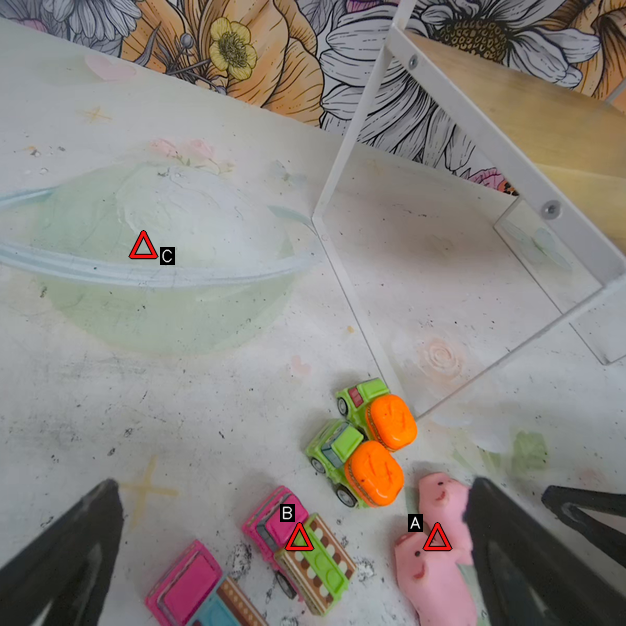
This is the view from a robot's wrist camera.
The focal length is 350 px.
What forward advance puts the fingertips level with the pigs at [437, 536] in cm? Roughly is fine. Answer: 6 centimeters.
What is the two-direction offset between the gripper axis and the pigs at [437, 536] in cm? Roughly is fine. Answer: Right 8 centimeters, down 12 centimeters.
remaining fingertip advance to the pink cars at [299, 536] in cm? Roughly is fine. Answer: 4 centimeters.
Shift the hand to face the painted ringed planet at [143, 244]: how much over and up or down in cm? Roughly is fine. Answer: Left 11 centimeters, up 0 centimeters.
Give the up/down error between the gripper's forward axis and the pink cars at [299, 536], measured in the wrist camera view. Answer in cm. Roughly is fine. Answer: Down 8 centimeters.
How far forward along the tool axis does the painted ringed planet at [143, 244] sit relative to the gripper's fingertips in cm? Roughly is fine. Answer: 20 centimeters.
